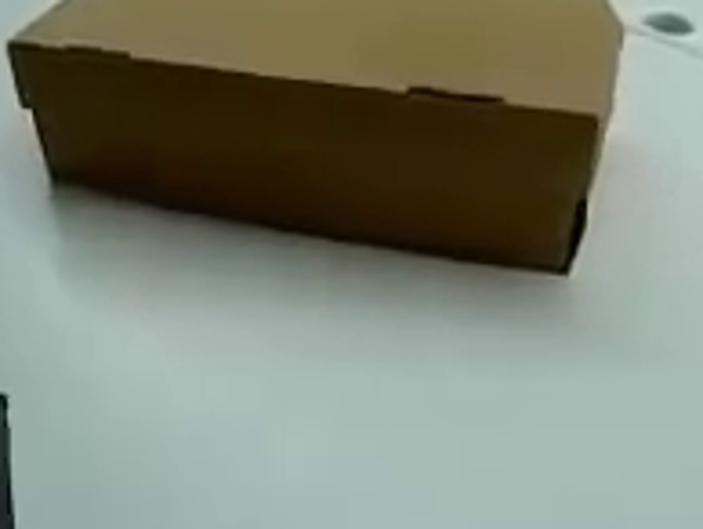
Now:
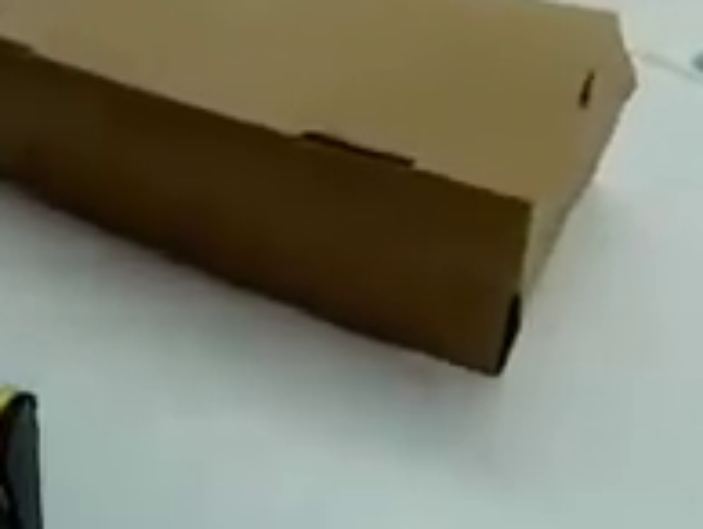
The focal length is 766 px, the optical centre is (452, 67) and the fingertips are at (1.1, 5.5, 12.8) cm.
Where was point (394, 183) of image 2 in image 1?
[484, 120]
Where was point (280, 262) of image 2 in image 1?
[369, 207]
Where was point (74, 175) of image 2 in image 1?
[146, 165]
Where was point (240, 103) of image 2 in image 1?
[340, 73]
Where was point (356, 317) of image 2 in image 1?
[433, 243]
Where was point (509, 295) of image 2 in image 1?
[576, 202]
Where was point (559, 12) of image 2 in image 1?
out of view
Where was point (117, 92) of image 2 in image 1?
[219, 80]
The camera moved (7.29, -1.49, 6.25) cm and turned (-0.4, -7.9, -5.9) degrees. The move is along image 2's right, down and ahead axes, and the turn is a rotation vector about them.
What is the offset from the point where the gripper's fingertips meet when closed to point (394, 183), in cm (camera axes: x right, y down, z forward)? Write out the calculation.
Match in image 1: (484, 120)
Lens distortion: small
With the camera's turn undone = (484, 120) rotated by (0.4, 7.9, 5.9) degrees = (585, 124)
Disparity in x = 585 - 394 = 191 px
Pixels from centre = 585 - 452 = 133 px
Depth = (focal length × move right - pixels from centre × move ahead) / disparity = (766 × 7.29 - 133 × 6.25) / 191 = (5584.14 - 831.25) / 191 = 4752.89 / 191 = 24.9 cm
Right of the camera = (x - centre x) × depth / focal length = (394 - 452) × 24.9 / 766 = -1.9 cm
Down from the camera = (y - centre y) × depth / focal length = (183 - 67) × 24.9 / 766 = 3.8 cm
From the fingertips = (right, down, depth) - fingertips = (-1.9, 3.8, 24.9) - (1.1, 5.5, 12.8) = (-3.0, -1.7, 12.1) cm
Would closing now pinch that exact spot? no
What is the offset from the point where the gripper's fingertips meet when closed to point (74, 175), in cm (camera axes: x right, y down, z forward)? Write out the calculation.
Match in image 1: (146, 165)
Lens distortion: too large to triangulate
Depth ≈ 32.0 cm
Right of the camera ≈ -17.4 cm
Down from the camera ≈ 5.0 cm
From the fingertips = (right, down, depth) - fingertips = (-17.4, 5.0, 32.0) - (1.1, 5.5, 12.8) = (-18.5, -0.5, 19.2) cm
Would closing now pinch that exact spot? no
